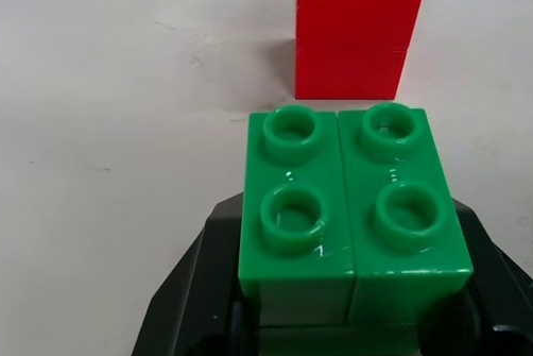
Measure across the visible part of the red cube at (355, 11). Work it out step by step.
True span ≈ 3.2 cm
Edges: (295, 11), (418, 11)
Span in the image = 418 - 295 = 123 px
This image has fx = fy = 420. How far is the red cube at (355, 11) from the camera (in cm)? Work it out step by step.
Distance from the camera = focal length · true span / span in the image = 420 · 3.2 / 123 = 10.9 cm
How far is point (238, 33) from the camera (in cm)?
15.0
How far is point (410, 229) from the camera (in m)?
0.067
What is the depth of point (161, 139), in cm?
12.0
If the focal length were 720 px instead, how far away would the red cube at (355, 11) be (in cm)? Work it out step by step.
Distance from the camera = focal length · true span / span in the image = 720 · 3.2 / 123 = 18.7 cm
